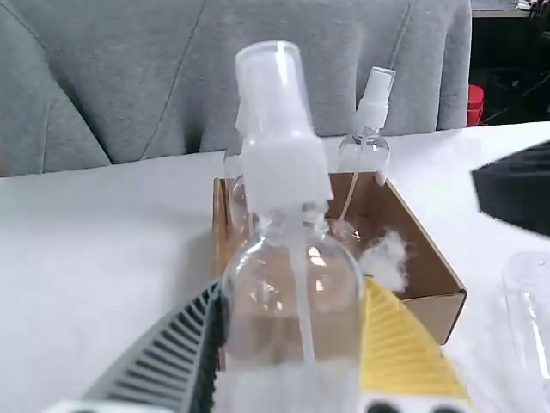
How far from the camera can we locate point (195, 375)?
0.083 metres

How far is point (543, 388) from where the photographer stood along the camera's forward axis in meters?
0.233

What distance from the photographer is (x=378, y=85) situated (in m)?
0.290

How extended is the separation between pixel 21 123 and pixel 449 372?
0.476 metres

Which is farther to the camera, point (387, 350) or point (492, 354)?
point (492, 354)

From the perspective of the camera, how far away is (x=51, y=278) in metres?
0.323

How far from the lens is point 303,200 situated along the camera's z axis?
0.092 m

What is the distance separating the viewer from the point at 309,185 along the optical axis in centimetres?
9.2

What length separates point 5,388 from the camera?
0.242 metres

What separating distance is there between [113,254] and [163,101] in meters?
0.186

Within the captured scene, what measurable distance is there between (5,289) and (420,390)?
1.126 feet

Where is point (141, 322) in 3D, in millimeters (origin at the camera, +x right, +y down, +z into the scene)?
(-98, 83, 282)

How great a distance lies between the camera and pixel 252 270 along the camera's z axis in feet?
0.326

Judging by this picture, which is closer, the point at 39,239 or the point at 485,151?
the point at 39,239

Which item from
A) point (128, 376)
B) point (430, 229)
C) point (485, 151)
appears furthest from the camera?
point (485, 151)

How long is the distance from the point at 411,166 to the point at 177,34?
29.2 centimetres

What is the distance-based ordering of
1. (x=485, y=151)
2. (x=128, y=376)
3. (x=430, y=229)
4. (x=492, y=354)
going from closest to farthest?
(x=128, y=376)
(x=492, y=354)
(x=430, y=229)
(x=485, y=151)

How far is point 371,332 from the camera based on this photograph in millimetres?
95

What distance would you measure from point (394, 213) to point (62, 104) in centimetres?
35.7

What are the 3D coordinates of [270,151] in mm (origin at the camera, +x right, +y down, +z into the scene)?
(-1, -13, 90)

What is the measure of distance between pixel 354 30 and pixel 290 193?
40.1cm

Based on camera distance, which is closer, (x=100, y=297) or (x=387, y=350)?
(x=387, y=350)

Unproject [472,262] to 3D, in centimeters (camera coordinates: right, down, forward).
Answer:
(16.2, 4.6, 32.2)
